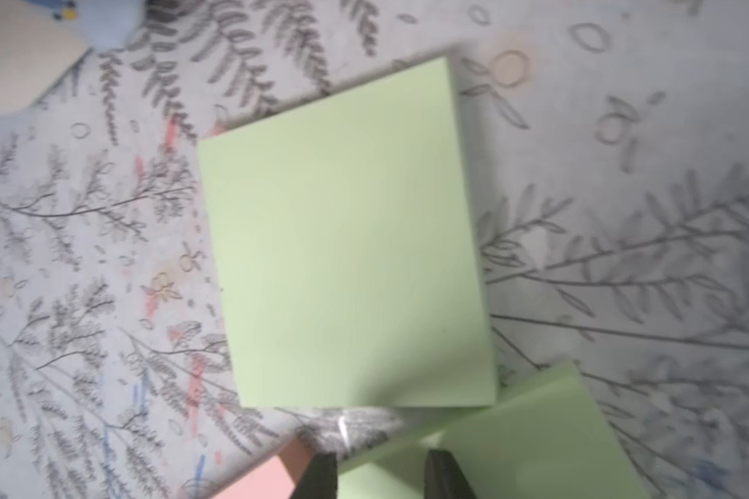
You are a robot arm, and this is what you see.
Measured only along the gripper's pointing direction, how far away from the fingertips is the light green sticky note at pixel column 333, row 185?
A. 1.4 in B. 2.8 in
A. 1.4 in
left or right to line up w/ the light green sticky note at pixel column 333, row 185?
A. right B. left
B. left
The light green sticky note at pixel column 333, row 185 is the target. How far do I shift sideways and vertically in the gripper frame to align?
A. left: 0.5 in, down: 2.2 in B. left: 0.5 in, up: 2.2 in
B. left: 0.5 in, up: 2.2 in
